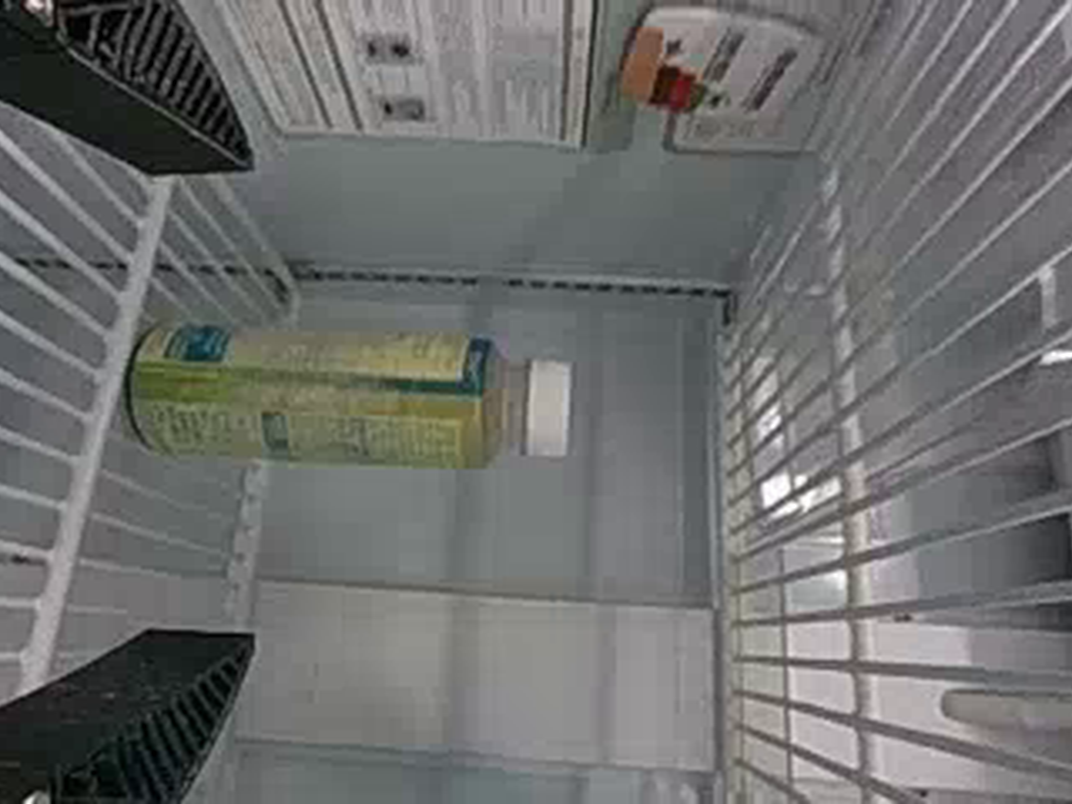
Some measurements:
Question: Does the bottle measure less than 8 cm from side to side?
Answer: yes

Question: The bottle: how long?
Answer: about 17.3 cm

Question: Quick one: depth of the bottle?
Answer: about 28.1 cm

